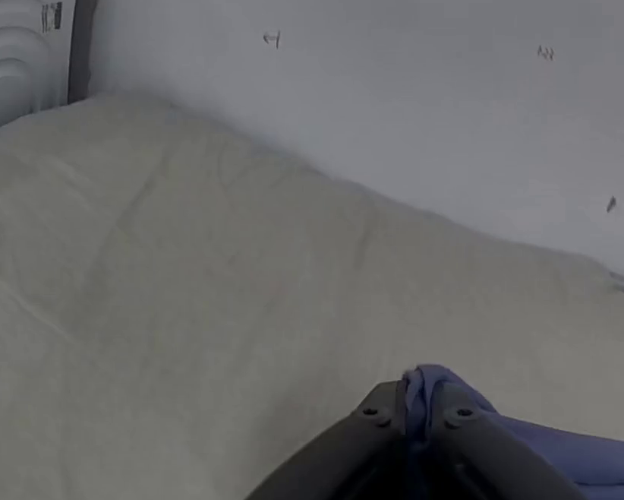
What depth would a depth sensor at the camera report for the spot at pixel (307, 96)? In inches, please. Digits only.
=> 41.2
What is the distance between the camera and the spot at pixel (552, 403)? In inches, please. Digits only.
=> 22.8
Measure the spot at pixel (307, 96) to the spot at pixel (552, 403), straight line. In inches, please. Digits only.
=> 34.6
What's the z-distance of the spot at pixel (535, 166) from the camera? In inches, please. Digits only.
=> 37.2
Distance, the spot at pixel (511, 236) to the spot at pixel (535, 166)? In inches, please. Digits only.
=> 8.1
By how much does the camera's distance to the spot at pixel (578, 161) exceed its distance to the spot at pixel (574, 345)? In inches, please. Digits only.
=> 7.8
Tell me if the spot at pixel (511, 236) is beyond 20 inches from the camera.
=> yep
